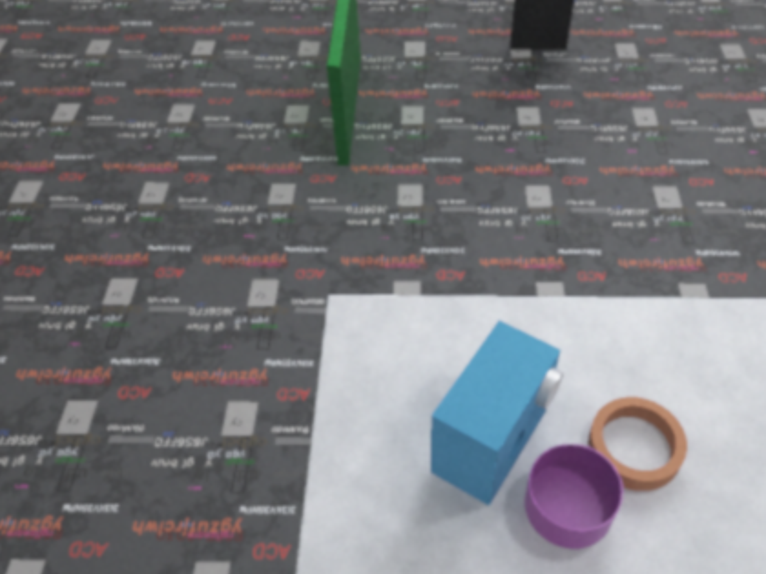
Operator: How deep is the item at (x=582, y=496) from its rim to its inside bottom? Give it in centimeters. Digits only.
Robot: 4
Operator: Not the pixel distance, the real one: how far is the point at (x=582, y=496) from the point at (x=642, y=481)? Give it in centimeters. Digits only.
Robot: 6
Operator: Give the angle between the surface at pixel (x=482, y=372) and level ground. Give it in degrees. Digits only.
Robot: 0
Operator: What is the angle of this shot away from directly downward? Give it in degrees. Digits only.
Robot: 40
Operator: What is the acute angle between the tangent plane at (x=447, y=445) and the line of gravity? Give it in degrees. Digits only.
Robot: 0
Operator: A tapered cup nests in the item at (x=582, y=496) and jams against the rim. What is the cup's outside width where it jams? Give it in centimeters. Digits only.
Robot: 9
